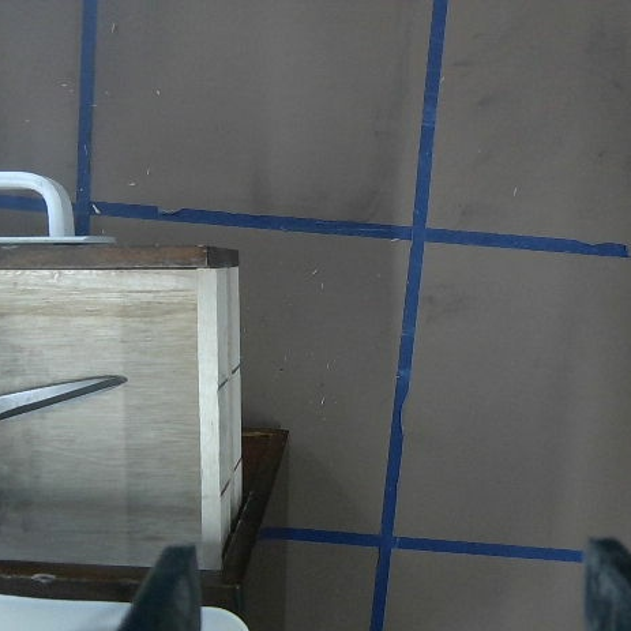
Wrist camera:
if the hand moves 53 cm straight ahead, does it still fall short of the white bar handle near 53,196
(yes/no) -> no
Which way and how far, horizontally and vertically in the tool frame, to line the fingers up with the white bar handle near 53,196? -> Shift 21.8 cm to the left and 12.1 cm up.
